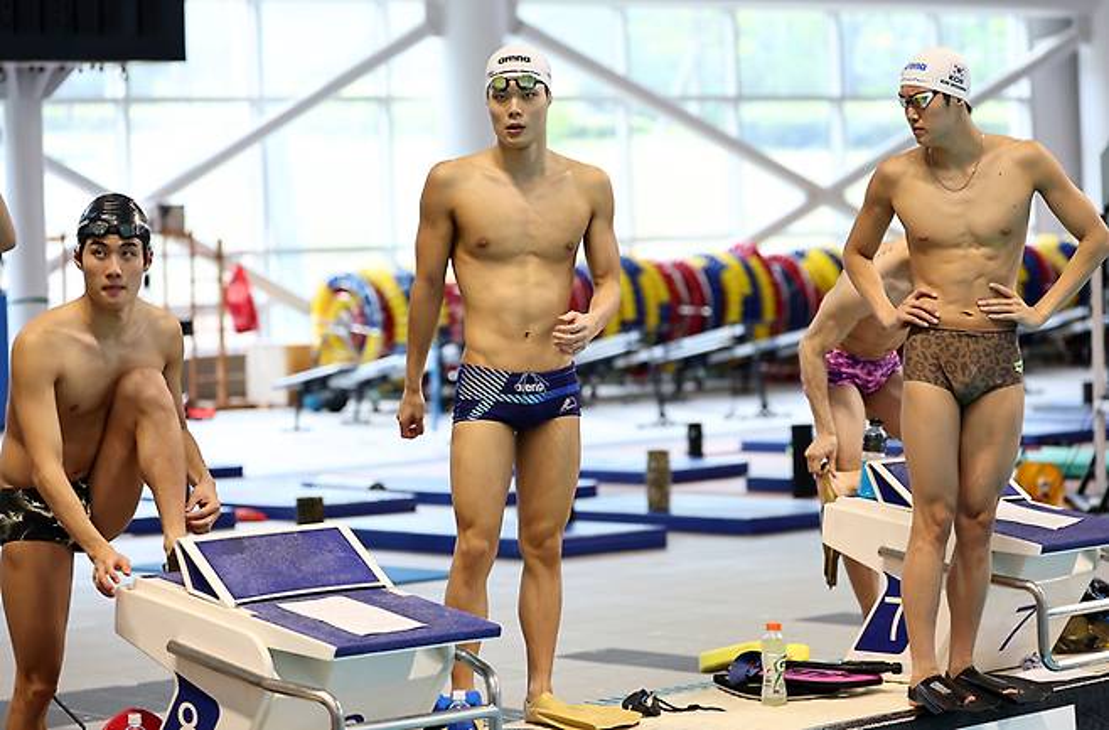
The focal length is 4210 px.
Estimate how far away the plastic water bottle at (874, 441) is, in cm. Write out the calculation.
Edge pixels: (875, 421), (875, 460)
Actual size ≈ 15.4 cm
Size in the image = 460 - 421 = 39 px
Distance = focal length × actual size / size in the image = 4210 × 15.4 / 39 = 1662.4 cm
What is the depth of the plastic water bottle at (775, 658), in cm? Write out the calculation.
Edge pixels: (774, 620), (773, 706)
Actual size ≈ 26.0 cm
Size in the image = √((774 - 773)² + (706 - 620)²) = 86 px
Distance = focal length × actual size / size in the image = 4210 × 26.0 / 86 = 1272.8 cm
